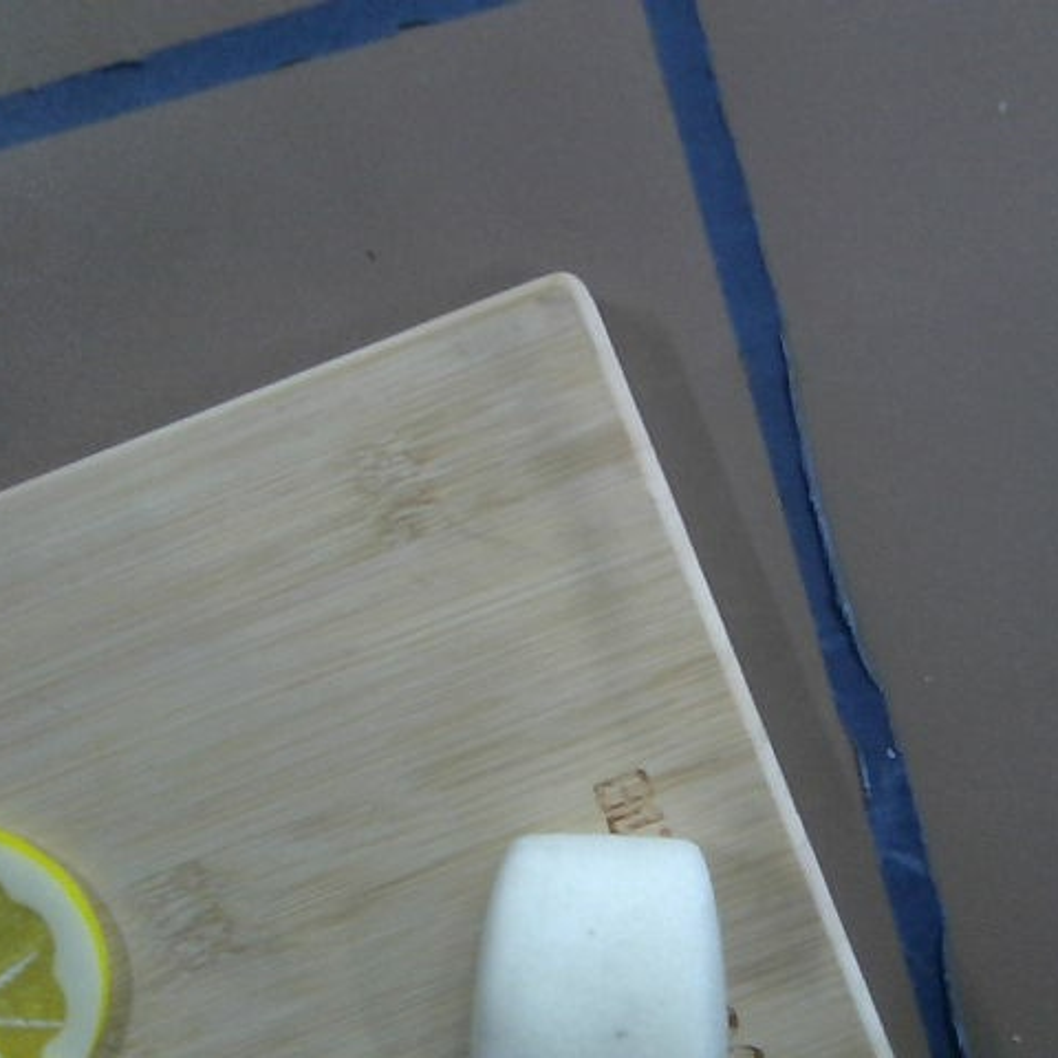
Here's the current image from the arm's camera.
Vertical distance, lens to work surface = 19 cm.
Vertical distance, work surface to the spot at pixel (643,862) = 3 cm.
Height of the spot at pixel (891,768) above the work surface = 0 cm.
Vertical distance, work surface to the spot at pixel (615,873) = 3 cm.
